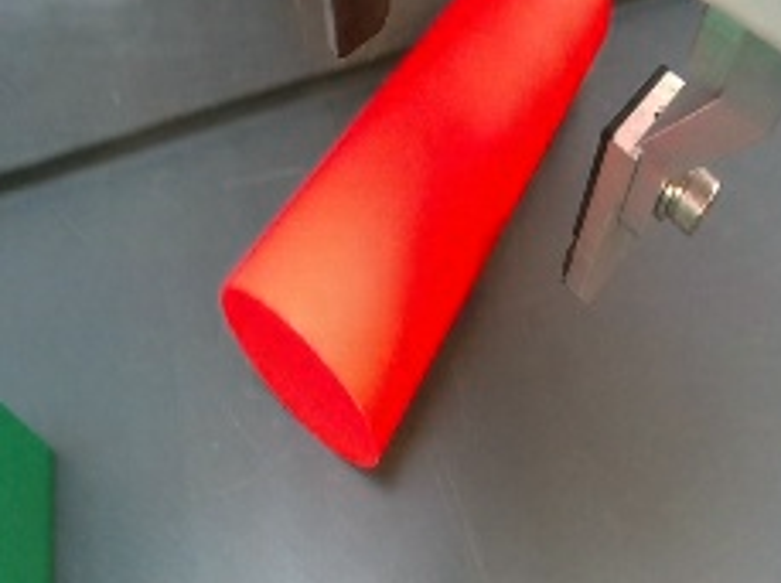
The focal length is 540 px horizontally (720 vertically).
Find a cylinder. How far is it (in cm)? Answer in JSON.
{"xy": [346, 301], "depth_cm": 11.9}
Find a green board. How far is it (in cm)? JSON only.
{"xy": [25, 465], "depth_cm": 13.4}
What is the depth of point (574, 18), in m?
0.178
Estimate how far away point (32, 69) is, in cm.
18.6
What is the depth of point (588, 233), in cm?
12.8
